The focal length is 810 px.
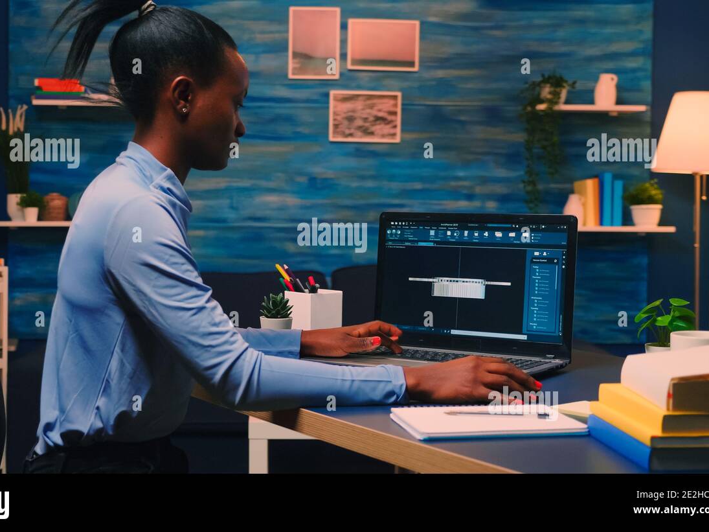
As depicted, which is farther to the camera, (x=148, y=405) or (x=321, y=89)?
(x=321, y=89)

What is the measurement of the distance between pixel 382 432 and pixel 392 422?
0.06m

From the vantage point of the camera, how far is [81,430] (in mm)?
1200

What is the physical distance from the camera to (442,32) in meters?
4.05

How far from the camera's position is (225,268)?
401cm

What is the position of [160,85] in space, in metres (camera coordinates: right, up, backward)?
(-0.32, 0.30, -1.33)

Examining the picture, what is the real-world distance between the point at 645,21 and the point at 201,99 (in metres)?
3.38

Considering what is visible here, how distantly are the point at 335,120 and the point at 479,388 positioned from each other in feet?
9.72

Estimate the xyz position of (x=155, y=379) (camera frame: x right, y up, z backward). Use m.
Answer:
(-0.31, -0.18, -1.25)

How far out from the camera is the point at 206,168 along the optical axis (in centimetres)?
139

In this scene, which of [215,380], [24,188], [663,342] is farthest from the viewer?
[24,188]

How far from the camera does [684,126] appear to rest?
362 centimetres

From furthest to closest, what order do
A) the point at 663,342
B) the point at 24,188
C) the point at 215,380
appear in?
the point at 24,188 > the point at 663,342 > the point at 215,380

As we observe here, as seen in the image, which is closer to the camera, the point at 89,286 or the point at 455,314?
the point at 89,286

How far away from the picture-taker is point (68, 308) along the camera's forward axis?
1262mm

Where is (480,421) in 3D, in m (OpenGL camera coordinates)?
(0.17, -0.21, -1.12)

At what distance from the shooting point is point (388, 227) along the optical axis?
1.81 m

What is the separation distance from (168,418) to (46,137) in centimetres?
301

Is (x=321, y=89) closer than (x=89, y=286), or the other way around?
(x=89, y=286)

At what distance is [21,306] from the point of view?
153 inches

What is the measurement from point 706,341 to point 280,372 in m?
0.73

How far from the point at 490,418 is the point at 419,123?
3.06 meters

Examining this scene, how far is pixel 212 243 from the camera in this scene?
4.01m
